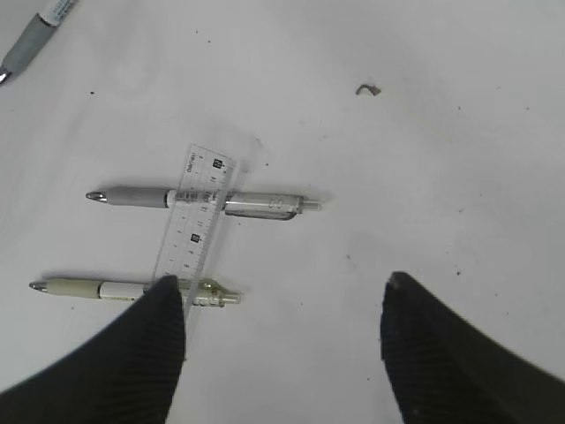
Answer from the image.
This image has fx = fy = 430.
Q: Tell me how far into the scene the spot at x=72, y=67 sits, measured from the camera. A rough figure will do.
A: 27 centimetres
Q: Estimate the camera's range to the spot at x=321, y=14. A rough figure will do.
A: 24 centimetres
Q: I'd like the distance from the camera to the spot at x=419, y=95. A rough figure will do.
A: 24 centimetres
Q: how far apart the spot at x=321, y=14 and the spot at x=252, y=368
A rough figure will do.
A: 23 centimetres
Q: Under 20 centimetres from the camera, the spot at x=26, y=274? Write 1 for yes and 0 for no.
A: 0
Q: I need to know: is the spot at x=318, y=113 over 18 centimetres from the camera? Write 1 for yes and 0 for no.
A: 1
